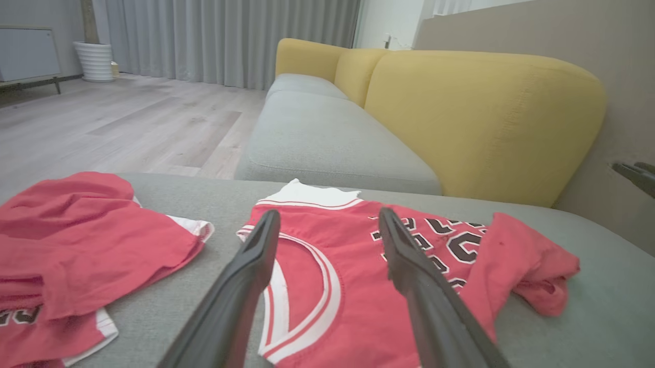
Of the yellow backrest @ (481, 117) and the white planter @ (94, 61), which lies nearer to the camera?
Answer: The yellow backrest
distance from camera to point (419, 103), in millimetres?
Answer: ~936 millimetres
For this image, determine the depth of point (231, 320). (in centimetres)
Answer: ~6.1 centimetres
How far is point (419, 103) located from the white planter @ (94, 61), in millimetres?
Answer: ~3239 millimetres
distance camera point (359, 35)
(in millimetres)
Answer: ~2971 millimetres
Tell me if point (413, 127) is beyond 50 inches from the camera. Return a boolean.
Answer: False
